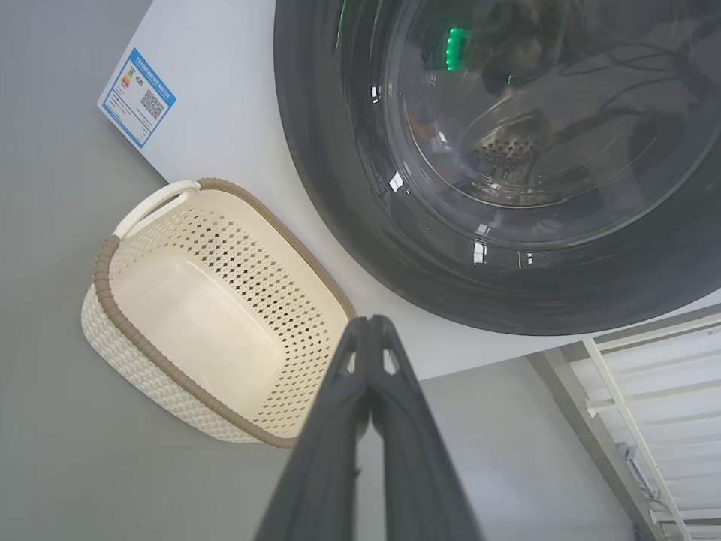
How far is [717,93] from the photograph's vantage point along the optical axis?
0.245 meters

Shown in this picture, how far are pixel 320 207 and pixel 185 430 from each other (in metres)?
0.299

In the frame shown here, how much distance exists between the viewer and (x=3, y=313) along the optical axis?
34.6cm

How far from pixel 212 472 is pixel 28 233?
329mm

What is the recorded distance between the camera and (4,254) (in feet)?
1.192

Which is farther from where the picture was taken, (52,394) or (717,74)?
(52,394)

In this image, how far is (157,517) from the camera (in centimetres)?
37.3

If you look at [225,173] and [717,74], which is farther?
[225,173]

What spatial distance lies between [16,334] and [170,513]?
0.761 feet

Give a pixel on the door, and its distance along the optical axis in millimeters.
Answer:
(319, 188), 364 millimeters

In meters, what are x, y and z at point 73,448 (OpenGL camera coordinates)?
(-0.266, -0.166, -0.346)

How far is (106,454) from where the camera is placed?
0.364 m

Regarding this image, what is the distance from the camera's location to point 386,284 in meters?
0.404

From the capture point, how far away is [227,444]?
0.463 metres

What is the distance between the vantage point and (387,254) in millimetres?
385

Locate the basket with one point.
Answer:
(146, 353)

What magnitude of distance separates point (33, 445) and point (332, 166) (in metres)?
0.364

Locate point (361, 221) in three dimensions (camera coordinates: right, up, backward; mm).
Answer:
(1, 50, -373)
